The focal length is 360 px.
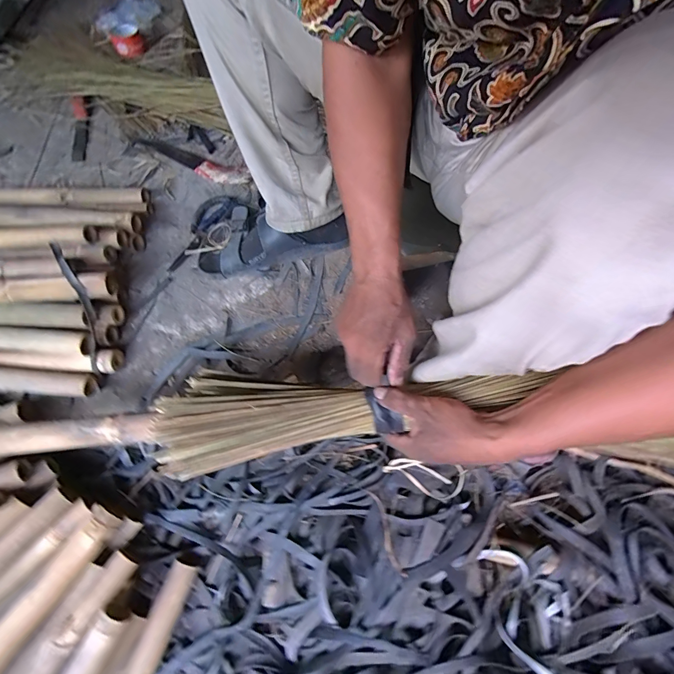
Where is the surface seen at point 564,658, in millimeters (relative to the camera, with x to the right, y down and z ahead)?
(292, 412, 462)

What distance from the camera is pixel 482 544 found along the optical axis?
50.3 cm

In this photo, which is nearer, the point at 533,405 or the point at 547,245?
the point at 547,245

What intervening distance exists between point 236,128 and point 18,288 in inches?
15.61

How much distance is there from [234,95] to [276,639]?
28.77 inches

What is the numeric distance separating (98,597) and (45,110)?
1095mm

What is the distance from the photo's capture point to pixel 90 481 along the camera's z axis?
1.867ft

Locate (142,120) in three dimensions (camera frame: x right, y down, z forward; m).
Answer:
(-0.460, -0.511, 0.851)

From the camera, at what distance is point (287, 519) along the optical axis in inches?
20.42

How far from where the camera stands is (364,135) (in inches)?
13.87

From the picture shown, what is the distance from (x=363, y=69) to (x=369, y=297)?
0.691 feet

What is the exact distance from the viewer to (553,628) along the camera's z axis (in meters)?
0.479

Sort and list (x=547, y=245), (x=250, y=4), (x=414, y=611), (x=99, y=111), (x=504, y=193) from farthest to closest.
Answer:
(x=99, y=111), (x=414, y=611), (x=250, y=4), (x=504, y=193), (x=547, y=245)

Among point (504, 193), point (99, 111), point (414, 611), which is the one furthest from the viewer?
point (99, 111)

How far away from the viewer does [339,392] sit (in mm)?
435

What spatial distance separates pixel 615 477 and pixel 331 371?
0.462 m

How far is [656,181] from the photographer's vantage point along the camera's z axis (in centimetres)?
13.8

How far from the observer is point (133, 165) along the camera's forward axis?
2.638 feet

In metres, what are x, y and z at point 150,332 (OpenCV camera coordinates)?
(-0.325, -0.008, 0.627)

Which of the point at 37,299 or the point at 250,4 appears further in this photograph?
the point at 37,299

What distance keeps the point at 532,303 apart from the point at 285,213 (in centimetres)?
44.8

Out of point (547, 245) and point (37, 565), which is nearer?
point (547, 245)

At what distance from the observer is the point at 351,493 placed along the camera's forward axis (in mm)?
530
